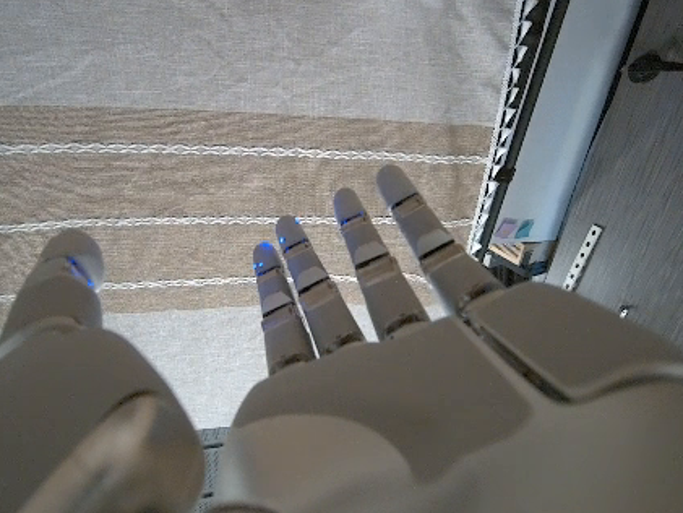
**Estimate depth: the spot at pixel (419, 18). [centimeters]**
55.4 cm

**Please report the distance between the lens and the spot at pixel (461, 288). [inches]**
4.0 in

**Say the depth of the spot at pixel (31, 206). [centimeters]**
49.3 cm

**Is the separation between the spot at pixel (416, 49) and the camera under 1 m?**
yep

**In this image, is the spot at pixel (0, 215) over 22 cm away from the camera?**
yep

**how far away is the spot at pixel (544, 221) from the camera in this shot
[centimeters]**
166.2 cm

